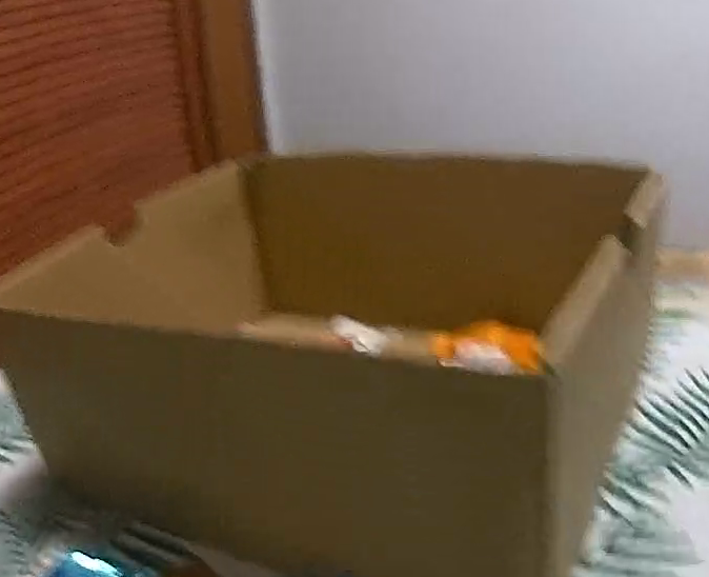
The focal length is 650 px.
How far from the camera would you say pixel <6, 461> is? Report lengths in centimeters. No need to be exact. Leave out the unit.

39

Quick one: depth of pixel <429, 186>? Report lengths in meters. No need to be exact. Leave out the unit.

0.41

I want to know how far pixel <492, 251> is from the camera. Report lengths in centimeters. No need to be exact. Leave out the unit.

40

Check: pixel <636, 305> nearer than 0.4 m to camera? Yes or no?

yes

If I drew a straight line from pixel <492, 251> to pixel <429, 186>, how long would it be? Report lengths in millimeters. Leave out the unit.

58

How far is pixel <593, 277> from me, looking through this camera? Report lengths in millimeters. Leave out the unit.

200

